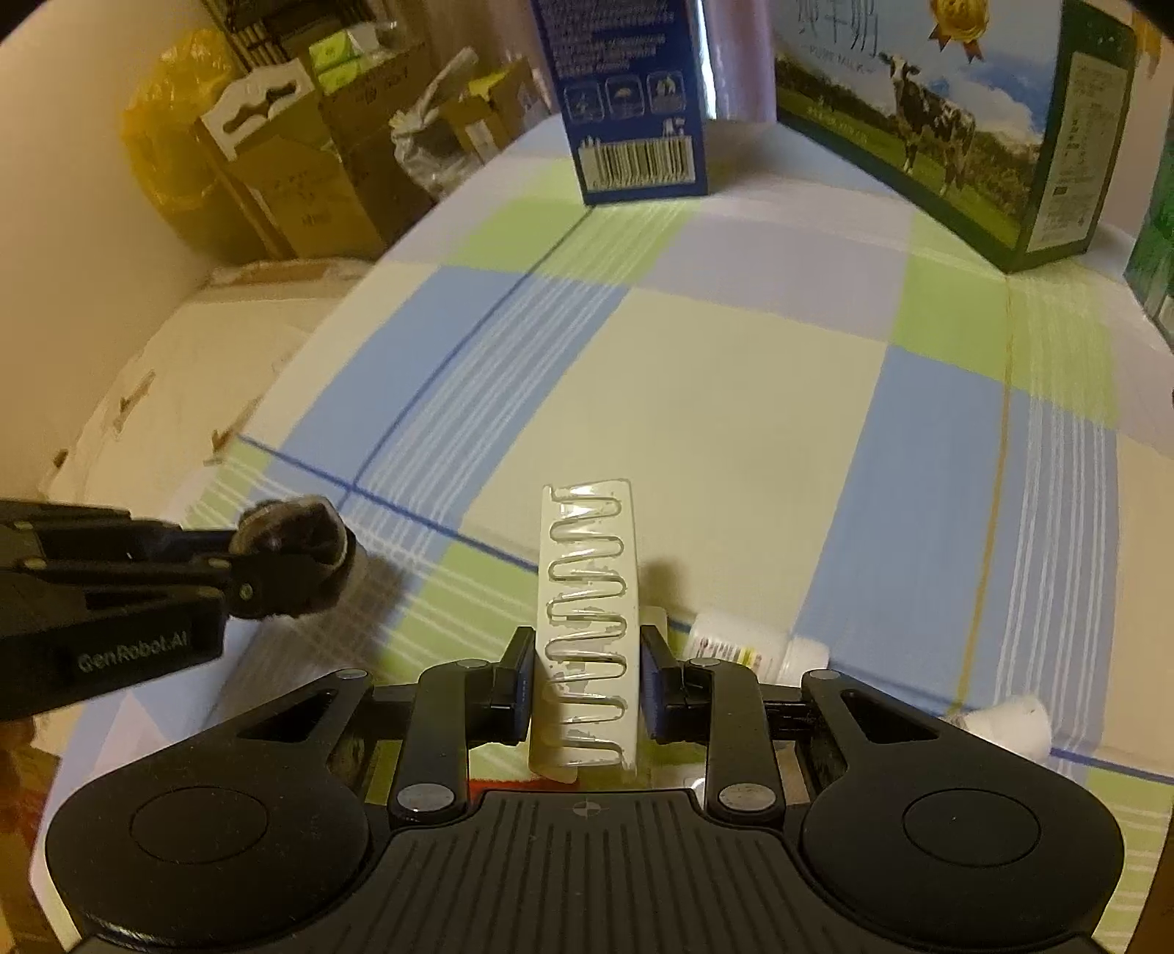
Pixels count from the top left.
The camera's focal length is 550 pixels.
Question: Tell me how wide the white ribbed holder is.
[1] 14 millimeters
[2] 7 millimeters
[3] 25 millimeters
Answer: 3

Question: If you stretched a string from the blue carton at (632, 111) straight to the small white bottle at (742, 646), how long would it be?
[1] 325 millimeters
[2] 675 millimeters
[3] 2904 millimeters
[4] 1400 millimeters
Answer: 1

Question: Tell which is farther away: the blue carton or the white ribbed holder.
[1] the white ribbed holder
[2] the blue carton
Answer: 2

